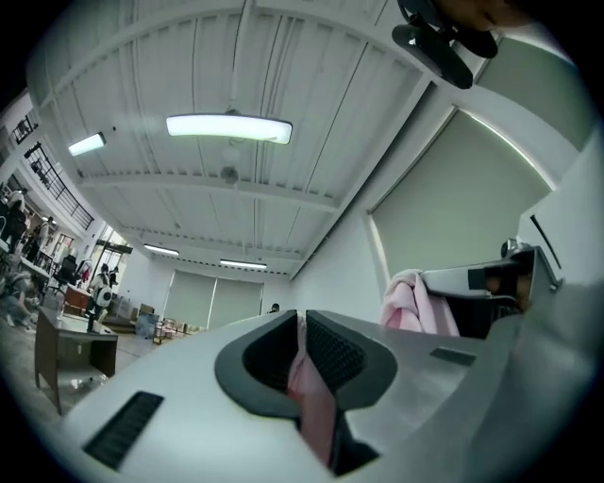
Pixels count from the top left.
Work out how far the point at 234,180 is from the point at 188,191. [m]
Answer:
1.230
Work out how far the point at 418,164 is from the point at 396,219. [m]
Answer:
0.629
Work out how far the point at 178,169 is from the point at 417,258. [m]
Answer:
3.072
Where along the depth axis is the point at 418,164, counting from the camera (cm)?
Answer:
110.2
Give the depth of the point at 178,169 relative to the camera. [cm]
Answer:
153.7
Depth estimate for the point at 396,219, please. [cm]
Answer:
138.8
